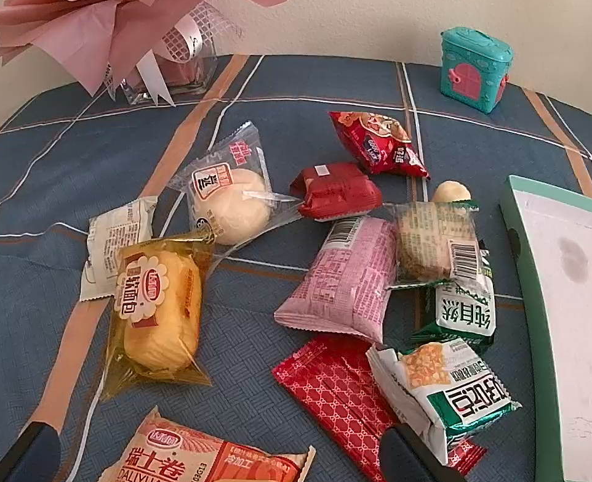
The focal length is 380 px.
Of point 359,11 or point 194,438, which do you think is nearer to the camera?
point 194,438

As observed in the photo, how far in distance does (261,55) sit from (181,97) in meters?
0.153

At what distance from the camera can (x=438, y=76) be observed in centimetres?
46.3

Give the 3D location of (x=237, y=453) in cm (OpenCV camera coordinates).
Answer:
(-2.4, 9.4, 14.8)

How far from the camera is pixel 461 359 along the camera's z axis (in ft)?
0.585

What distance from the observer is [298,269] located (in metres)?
0.254

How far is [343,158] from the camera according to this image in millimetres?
329

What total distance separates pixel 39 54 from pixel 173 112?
0.384m

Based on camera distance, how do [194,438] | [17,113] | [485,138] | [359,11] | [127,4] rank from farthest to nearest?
[17,113] > [359,11] > [485,138] > [127,4] > [194,438]

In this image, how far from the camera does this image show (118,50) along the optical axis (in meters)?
0.325

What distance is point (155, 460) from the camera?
141 millimetres

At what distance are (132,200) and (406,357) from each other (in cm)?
25.7

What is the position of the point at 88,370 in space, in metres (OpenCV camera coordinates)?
(-0.131, 0.080, 0.204)

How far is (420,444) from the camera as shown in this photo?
0.087 meters

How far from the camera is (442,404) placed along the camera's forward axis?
150 mm

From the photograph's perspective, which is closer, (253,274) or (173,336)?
(173,336)

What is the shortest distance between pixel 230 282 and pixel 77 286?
0.118m

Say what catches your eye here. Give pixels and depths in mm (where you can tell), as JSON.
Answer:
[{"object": "green-white biscuit pack", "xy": [447, 387], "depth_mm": 160}, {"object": "pink pack", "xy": [342, 282], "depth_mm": 203}, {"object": "glass vase", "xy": [194, 76]}, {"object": "red foil pack", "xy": [342, 405], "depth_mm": 184}, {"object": "yellow bread pack", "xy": [157, 313], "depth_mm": 186}]
